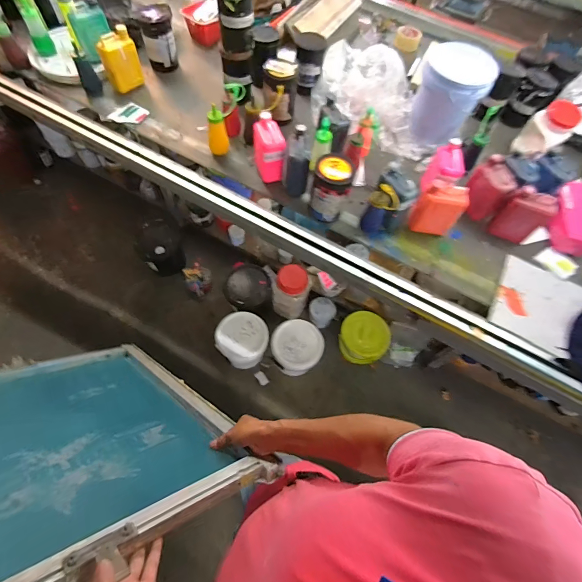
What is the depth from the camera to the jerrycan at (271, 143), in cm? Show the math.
Opposite edges: (267, 111), (269, 184)
Real span parallel to the image plane ≈ 21.6 cm
Span in the image = √((269 − 267)² + (184 − 111)²) = 73 px
Focal length ≈ 330 px
Distance = focal length × real span ÷ span in the image = 330 × 21.6 ÷ 73 = 97.6 cm
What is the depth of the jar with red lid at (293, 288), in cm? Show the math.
Opposite edges: (291, 263), (291, 319)
Real span parallel to the image plane ≈ 26.3 cm
Span in the image = 319 − 263 = 56 px
Distance = focal length × real span ÷ span in the image = 330 × 26.3 ÷ 56 = 155.0 cm
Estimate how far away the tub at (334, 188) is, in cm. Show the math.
Opposite edges: (337, 155), (324, 223)
Real span parallel to the image plane ≈ 19.4 cm
Span in the image = √((337 − 324)² + (223 − 155)²) = 69 px
Distance = focal length × real span ÷ span in the image = 330 × 19.4 ÷ 69 = 92.8 cm
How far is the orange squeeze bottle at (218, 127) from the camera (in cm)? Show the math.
Opposite edges: (212, 104), (221, 156)
Real span parallel to the image plane ≈ 16.4 cm
Span in the image = √((221 − 212)² + (156 − 104)²) = 53 px
Distance = focal length × real span ÷ span in the image = 330 × 16.4 ÷ 53 = 102.1 cm
